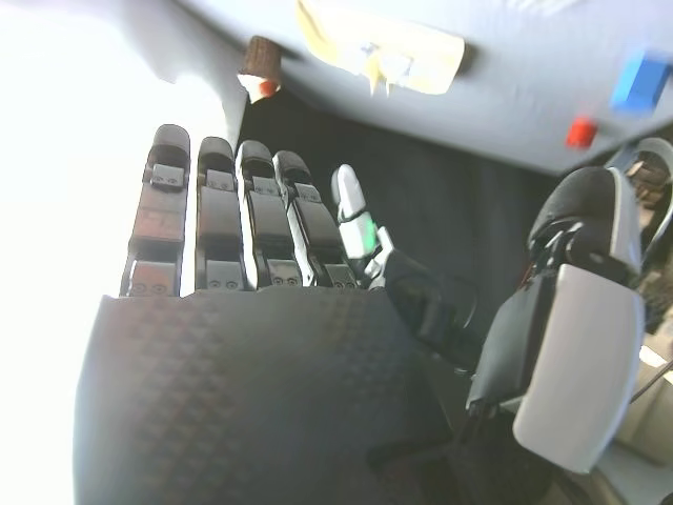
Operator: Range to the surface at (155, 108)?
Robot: Close to 45.8cm.
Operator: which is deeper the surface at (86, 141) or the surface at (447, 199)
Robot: The surface at (447, 199), by depth.
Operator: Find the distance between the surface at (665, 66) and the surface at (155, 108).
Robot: About 56.0cm apart.
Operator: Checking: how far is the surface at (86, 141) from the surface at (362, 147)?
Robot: approx 57.5cm
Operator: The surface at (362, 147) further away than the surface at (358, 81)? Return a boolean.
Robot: true
